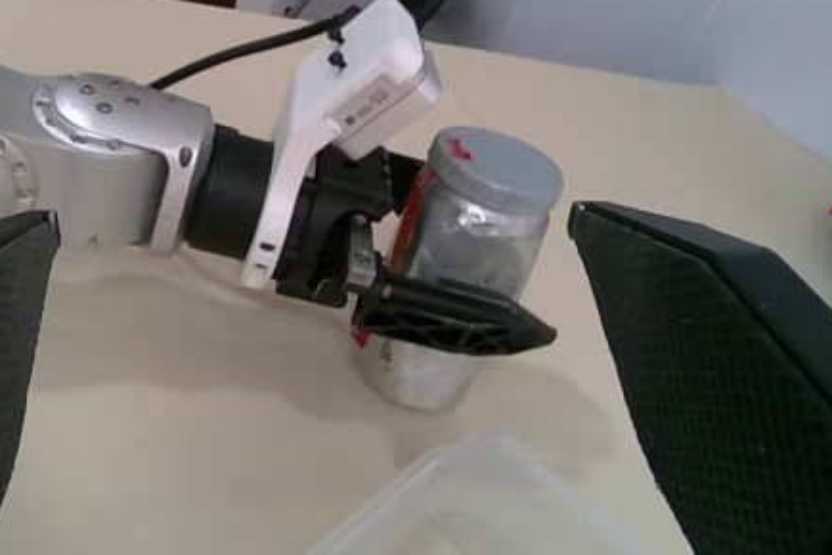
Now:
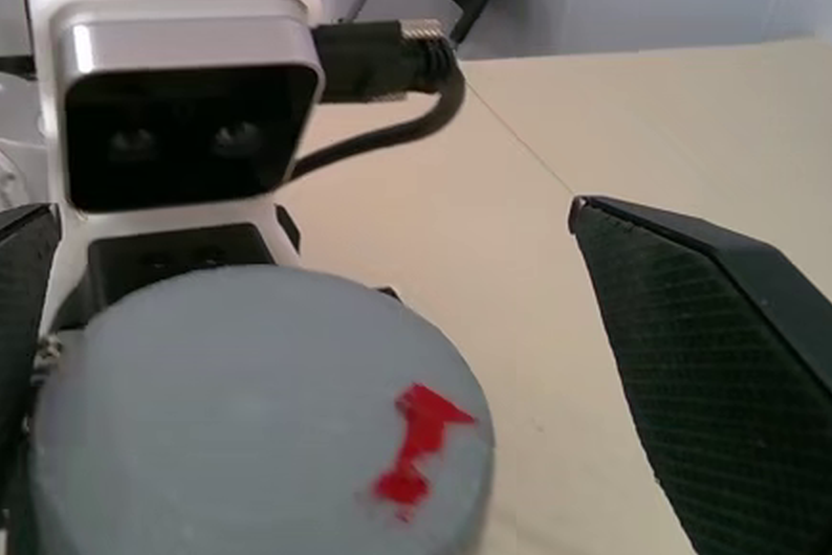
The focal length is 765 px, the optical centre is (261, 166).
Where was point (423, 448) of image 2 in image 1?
moved
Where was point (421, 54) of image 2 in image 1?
moved
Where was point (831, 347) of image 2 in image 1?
on the gripper
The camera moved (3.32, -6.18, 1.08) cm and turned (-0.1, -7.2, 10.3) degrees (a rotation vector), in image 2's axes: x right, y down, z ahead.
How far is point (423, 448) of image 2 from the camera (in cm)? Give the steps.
Match in image 1: it moved, so can't triangulate
Estimated depth: about 7.3 cm
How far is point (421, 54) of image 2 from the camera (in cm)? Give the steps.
Match in image 1: it moved, so can't triangulate
Estimated depth: about 15.6 cm
